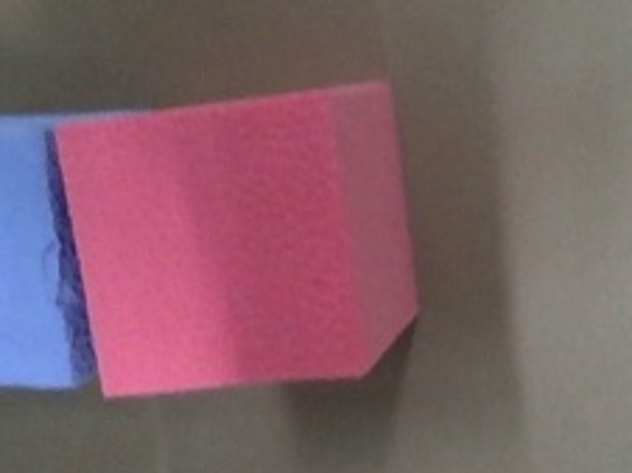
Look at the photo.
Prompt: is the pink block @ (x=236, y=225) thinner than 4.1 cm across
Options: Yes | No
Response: No

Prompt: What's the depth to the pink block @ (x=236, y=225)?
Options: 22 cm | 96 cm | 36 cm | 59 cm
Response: 22 cm

